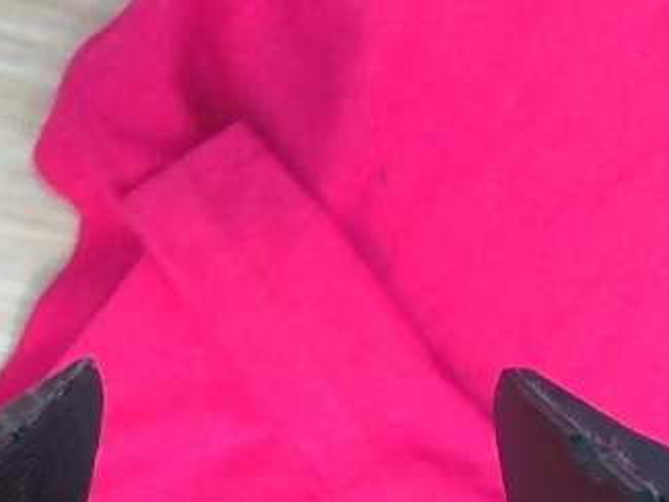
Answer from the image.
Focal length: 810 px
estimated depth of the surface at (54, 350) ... 24.4 cm.
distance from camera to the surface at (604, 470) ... 9.6 cm.
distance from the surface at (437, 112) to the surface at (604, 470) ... 18.3 cm.
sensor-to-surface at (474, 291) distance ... 27.9 cm.
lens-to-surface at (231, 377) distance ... 26.0 cm.
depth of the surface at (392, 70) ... 25.8 cm.
